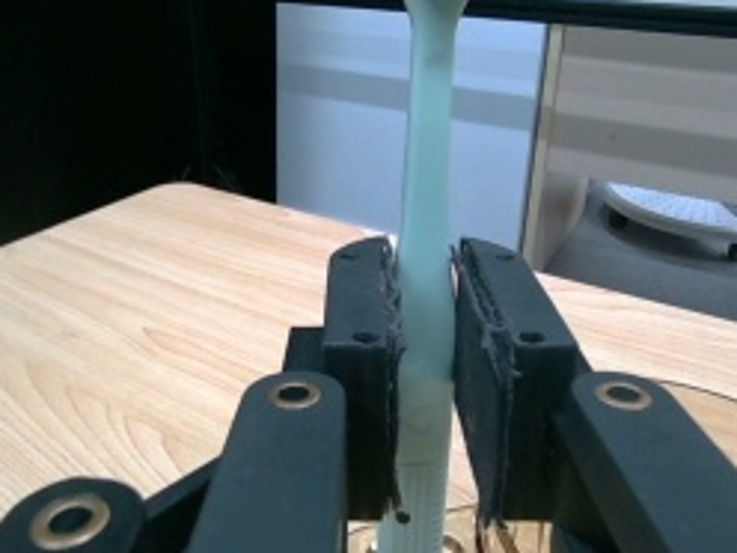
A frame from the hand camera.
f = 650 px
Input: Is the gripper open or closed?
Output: Partly open, around a long object
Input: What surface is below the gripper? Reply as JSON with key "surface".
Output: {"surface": "light wood-grain tabletop"}
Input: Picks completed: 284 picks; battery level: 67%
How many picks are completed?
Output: 284 picks have been completed.
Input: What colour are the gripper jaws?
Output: Black or dark grey
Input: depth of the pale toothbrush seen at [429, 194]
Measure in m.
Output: The depth is 0.10m.
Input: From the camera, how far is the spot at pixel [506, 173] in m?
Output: Somewhere near 1.52m.
